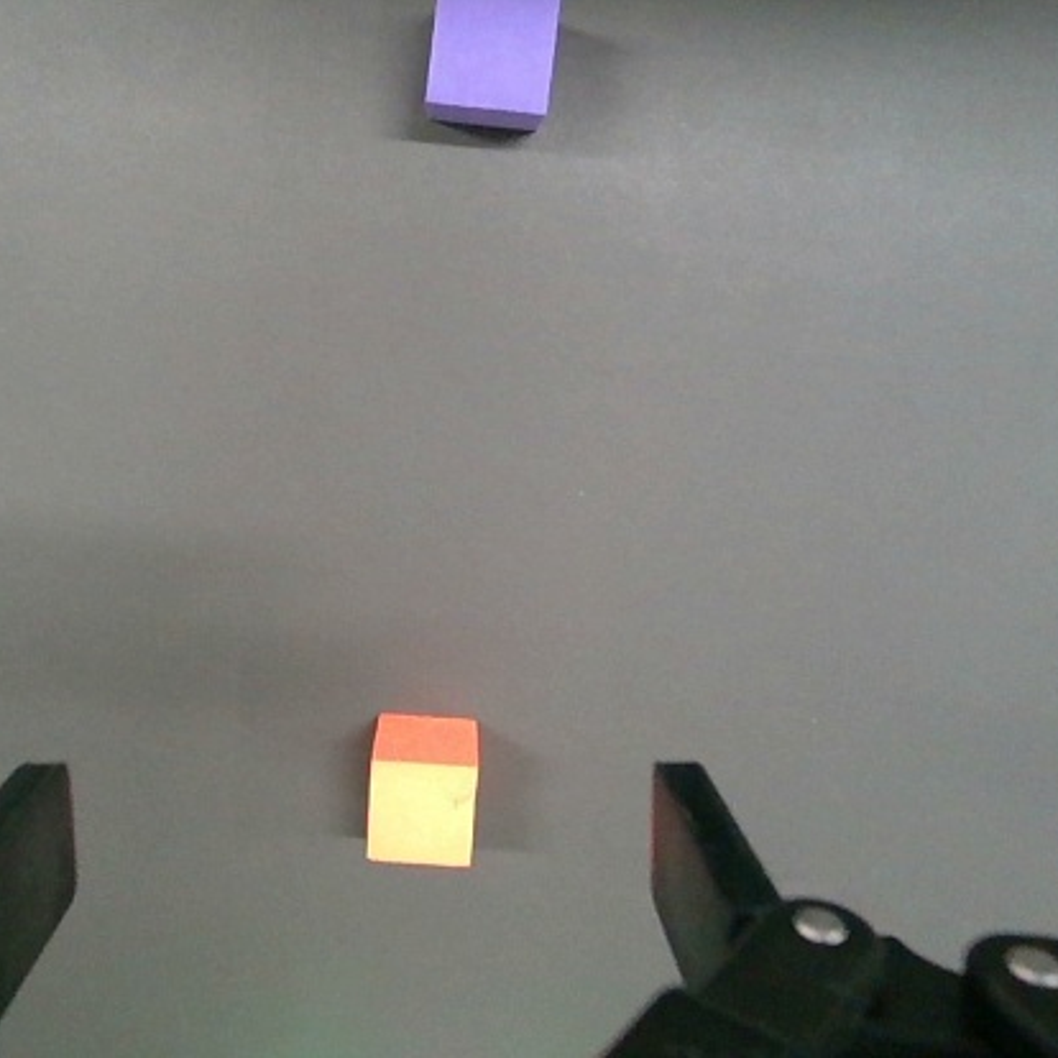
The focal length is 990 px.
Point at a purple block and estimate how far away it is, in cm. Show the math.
Location: (494, 29)
Edges: (434, 48), (553, 61)
Apparent size = √((553 − 434)² + (61 − 48)²) = 120 px
Physical size ≈ 6.0 cm
Distance from the camera = focal length × physical size / apparent size = 990 × 6.0 / 120 = 49.5 cm
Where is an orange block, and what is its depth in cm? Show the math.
Location: (428, 757)
Edges: (418, 862), (428, 717)
Apparent size = √((428 − 418)² + (862 − 717)²) = 145 px
Physical size ≈ 8.2 cm
Distance from the camera = focal length × physical size / apparent size = 990 × 8.2 / 145 = 56.0 cm
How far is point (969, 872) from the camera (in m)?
0.61
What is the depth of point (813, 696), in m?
0.60
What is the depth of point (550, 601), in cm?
59.6
